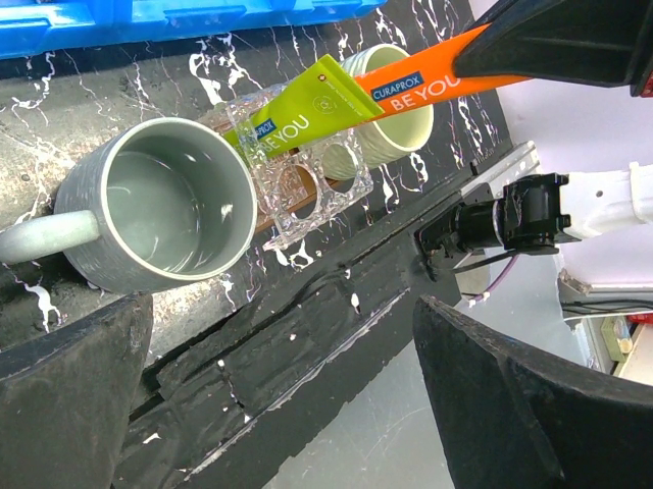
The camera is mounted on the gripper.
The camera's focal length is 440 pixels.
Say whether pixel (625,216) sits closer to the lens than pixel (69,300) does.
A: No B: Yes
Answer:
A
Under 100 mm from the camera, pixel (348,118)?
A: Yes B: No
Answer:
B
distance pixel (403,183) and pixel (456,270)
A: 210 mm B: 143 mm C: 98 mm D: 308 mm
Answer:
B
Of pixel (551,227) and pixel (465,219), which is a longer way from the camera?
A: pixel (465,219) B: pixel (551,227)
Answer:
A
does pixel (456,270) exceed 1000 mm in distance from the camera
A: Yes B: No
Answer:
B
